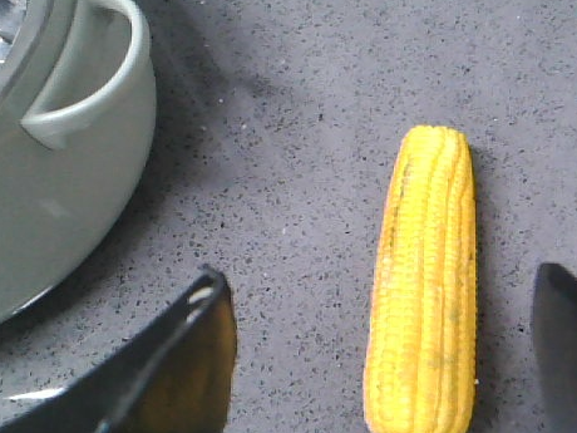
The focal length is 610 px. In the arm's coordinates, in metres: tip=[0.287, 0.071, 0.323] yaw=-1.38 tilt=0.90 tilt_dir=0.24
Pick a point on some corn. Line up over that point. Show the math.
Corn: pixel (419, 360)
Where the gripper would land: (408, 420)
Error right in the image: about 0.006 m
Error up in the image: about 0.022 m
Image right, in the arm's axes = (cos(yaw), sin(yaw)) = (cos(-1.38), sin(-1.38)) = (0.190, -0.982)
Image up, in the arm's axes = (-sin(yaw), cos(yaw)) = (0.982, 0.190)
Move = error right * image right + error up * image up = 0.006 * (0.190, -0.982) + 0.022 * (0.982, 0.190) = (0.023, -0.002) m
New position = tip + move = (0.287, 0.071) + (0.023, -0.002) = (0.310, 0.069) m
Distance to move = sqrt(0.023^2 + (-0.002)^2) = 0.023 m
Lined up before the move (within 0.02 m)? 0.023 >= 0.02, so no
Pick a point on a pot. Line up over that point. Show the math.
Pot: pixel (63, 74)
Where the gripper would land: (408, 420)
Error right in the image: about -0.135 m
Error up in the image: about 0.126 m
Image right, in the arm's axes = (cos(yaw), sin(yaw)) = (cos(-1.38), sin(-1.38)) = (0.190, -0.982)
Image up, in the arm's axes = (-sin(yaw), cos(yaw)) = (0.982, 0.190)
Move = error right * image right + error up * image up = -0.135 * (0.190, -0.982) + 0.126 * (0.982, 0.190) = (0.098, 0.157) m
New position = tip + move = (0.287, 0.071) + (0.098, 0.157) = (0.385, 0.228) m
Distance to move = sqrt(0.098^2 + 0.157^2) = 0.185 m
Lined up before the move (within 0.02 m)? 0.185 >= 0.02, so no
